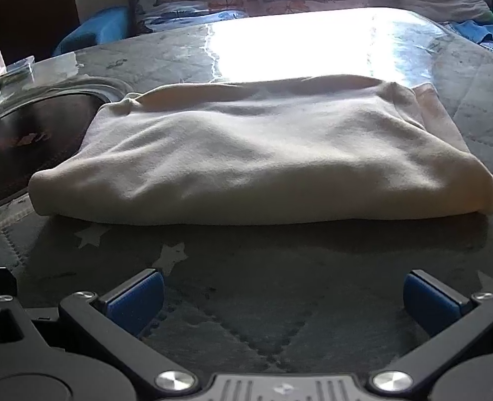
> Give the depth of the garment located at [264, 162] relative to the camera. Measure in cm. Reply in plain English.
Measured from the camera, the garment located at [264, 162] is 19.1 centimetres away.
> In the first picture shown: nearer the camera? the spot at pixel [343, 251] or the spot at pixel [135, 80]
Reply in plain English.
Out of the spot at pixel [343, 251] and the spot at pixel [135, 80], closest to the camera is the spot at pixel [343, 251].
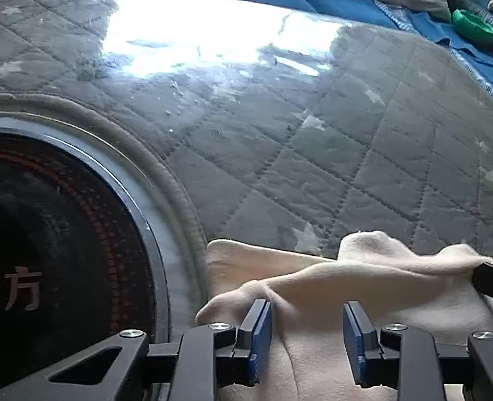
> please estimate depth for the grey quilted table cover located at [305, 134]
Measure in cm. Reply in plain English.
Relative to the camera, the grey quilted table cover located at [305, 134] sits at a depth of 30.7 centimetres.
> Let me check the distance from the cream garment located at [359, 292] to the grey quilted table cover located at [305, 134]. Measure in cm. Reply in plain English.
distance from the cream garment located at [359, 292] to the grey quilted table cover located at [305, 134] is roughly 15.6 centimetres
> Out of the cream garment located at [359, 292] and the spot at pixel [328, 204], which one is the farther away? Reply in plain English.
Of the cream garment located at [359, 292] and the spot at pixel [328, 204], the camera is farther from the spot at pixel [328, 204].
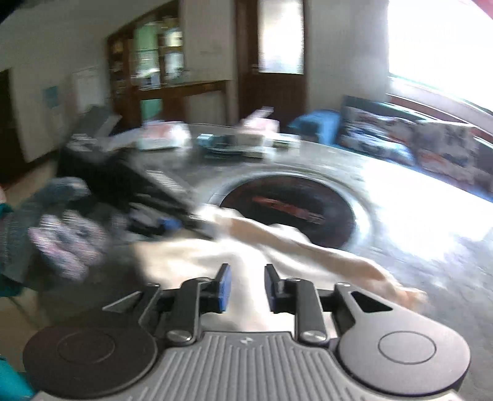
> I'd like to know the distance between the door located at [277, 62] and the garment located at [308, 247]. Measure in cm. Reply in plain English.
The door located at [277, 62] and the garment located at [308, 247] are 267.2 centimetres apart.
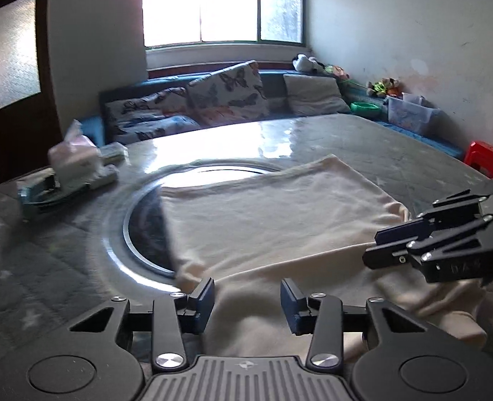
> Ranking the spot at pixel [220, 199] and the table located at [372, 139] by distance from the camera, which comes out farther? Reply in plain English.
Depth comparison of the spot at pixel [220, 199] and the table located at [372, 139]: the farther is the table located at [372, 139].
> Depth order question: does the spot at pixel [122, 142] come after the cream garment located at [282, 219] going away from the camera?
Yes.
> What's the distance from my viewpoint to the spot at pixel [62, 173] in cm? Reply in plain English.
From the viewpoint of this photo, the spot at pixel [62, 173] is 36.3 centimetres away.
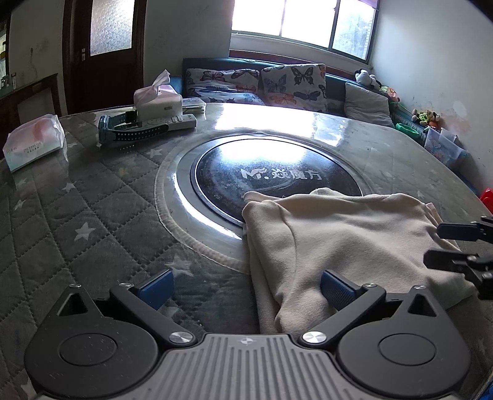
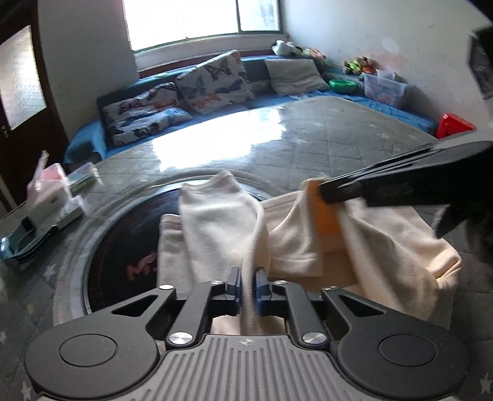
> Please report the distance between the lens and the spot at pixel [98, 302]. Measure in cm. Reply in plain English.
The spot at pixel [98, 302] is at a depth of 18.3 centimetres.
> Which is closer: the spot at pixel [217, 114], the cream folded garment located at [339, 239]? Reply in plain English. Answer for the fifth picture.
Looking at the spot at pixel [217, 114] and the cream folded garment located at [339, 239], the camera sits closer to the cream folded garment located at [339, 239].
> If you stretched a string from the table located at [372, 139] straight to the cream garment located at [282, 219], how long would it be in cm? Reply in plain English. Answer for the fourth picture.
The direct distance between the table located at [372, 139] and the cream garment located at [282, 219] works out to 42.1 centimetres.
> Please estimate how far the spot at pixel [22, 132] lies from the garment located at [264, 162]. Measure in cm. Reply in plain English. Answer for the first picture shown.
A string stretched from the spot at pixel [22, 132] to the garment located at [264, 162] would measure 31.1 centimetres.
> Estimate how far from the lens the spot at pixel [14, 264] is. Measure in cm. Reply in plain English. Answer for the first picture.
From the lens, the spot at pixel [14, 264] is about 19.4 centimetres away.
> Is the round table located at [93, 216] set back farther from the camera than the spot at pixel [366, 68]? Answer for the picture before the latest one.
No.
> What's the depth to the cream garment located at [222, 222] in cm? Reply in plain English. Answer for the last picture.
Along the camera's viewing axis, the cream garment located at [222, 222] is 23.7 centimetres out.
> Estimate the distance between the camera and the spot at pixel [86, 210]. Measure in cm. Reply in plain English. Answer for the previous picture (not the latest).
The depth of the spot at pixel [86, 210] is 20.2 centimetres.
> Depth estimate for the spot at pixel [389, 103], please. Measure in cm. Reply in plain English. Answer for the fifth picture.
The camera sees the spot at pixel [389, 103] at a depth of 203.7 centimetres.
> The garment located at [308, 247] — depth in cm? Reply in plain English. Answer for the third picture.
The garment located at [308, 247] appears at a camera distance of 25.2 centimetres.
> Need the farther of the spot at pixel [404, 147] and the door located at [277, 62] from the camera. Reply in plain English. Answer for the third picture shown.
Of the spot at pixel [404, 147] and the door located at [277, 62], the one with the larger depth is the door located at [277, 62].
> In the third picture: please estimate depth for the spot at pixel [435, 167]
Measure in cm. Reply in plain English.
From where the picture was taken, the spot at pixel [435, 167] is about 128.8 centimetres away.
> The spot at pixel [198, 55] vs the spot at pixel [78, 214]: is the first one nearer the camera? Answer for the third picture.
No.
